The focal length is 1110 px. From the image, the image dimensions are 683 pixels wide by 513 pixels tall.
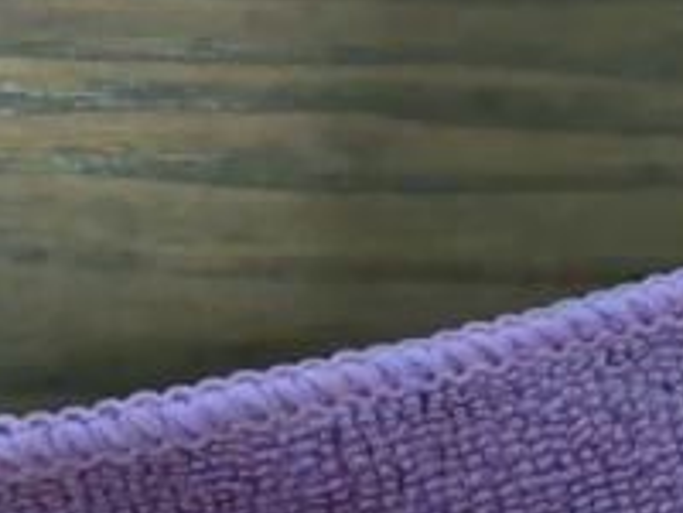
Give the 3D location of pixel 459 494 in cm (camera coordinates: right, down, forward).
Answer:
(1.0, 2.0, 9.3)

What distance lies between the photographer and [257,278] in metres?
0.099

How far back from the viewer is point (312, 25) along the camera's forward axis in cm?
10.3

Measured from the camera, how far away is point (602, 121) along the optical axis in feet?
0.341

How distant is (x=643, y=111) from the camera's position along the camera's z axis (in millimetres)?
105

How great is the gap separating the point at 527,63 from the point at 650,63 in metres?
0.012

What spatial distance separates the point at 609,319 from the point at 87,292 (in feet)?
0.150

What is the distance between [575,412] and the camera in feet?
0.310

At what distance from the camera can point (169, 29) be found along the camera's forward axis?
102mm

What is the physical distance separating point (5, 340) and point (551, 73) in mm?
54

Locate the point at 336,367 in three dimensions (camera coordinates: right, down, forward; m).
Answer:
(0.000, 0.010, 0.096)

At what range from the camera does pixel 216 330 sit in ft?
0.323

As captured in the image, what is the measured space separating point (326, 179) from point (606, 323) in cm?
2.8

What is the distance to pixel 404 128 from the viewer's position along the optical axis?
0.336ft

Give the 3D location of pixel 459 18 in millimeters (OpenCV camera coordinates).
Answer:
(11, -22, 104)

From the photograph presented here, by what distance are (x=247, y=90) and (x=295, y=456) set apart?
3.3cm

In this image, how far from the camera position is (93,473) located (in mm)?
91
